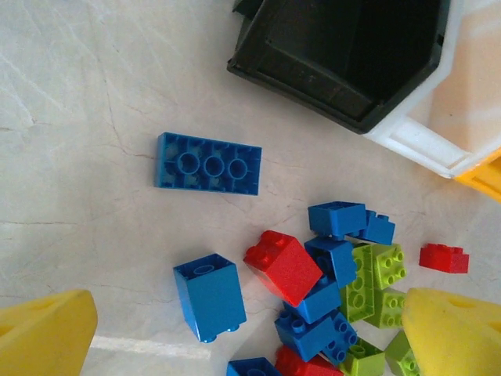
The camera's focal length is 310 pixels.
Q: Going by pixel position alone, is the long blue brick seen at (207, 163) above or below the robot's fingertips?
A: Above.
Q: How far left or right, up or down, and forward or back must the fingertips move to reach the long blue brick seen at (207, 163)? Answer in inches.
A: left: 1, up: 0, forward: 4
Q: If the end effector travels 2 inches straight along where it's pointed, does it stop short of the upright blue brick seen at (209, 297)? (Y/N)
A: Y.
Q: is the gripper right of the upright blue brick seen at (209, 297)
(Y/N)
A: Y.
